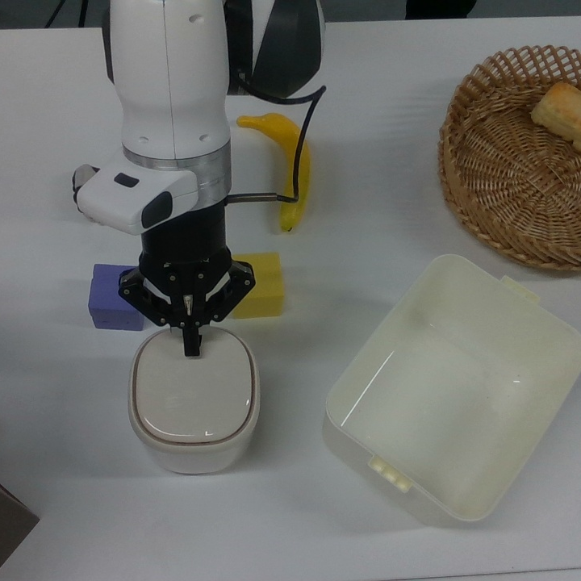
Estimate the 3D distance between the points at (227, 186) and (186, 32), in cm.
13.6
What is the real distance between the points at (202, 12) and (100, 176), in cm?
14.7
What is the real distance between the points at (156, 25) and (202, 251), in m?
0.190
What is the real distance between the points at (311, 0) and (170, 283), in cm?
26.4
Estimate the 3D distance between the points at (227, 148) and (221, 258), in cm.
11.0
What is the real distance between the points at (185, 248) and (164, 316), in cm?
9.7
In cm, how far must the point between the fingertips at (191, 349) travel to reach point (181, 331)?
3.3
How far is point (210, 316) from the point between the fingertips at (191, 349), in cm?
5.5
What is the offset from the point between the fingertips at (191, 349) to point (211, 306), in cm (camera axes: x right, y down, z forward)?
2.1, -4.4, -3.1
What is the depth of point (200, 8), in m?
0.490
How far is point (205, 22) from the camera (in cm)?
49.6
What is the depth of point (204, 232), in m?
0.597
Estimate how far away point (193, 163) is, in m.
0.548
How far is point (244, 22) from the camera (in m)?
0.572
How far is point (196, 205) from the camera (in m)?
0.571
